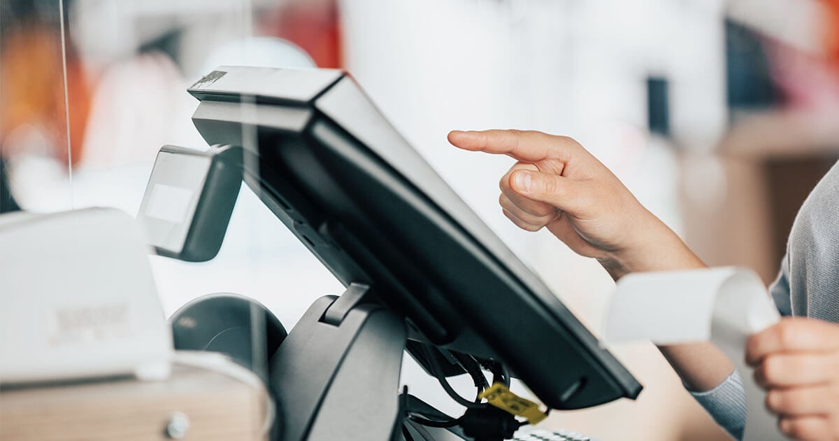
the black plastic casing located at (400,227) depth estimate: 28.0in
